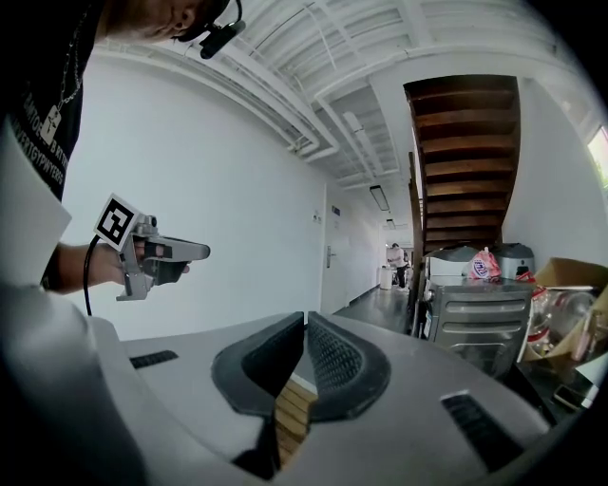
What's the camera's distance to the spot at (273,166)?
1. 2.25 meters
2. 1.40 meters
2
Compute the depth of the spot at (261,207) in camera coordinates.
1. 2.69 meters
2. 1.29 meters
2
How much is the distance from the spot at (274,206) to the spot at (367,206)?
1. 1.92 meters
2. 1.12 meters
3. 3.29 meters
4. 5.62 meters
3
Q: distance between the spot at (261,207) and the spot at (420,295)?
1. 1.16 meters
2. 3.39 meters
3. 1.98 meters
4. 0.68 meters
3
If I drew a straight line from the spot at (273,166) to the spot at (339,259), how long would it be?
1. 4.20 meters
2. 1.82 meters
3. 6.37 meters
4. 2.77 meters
2
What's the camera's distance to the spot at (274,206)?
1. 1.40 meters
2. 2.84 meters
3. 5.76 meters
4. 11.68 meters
1
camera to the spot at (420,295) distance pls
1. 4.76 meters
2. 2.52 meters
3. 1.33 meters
3
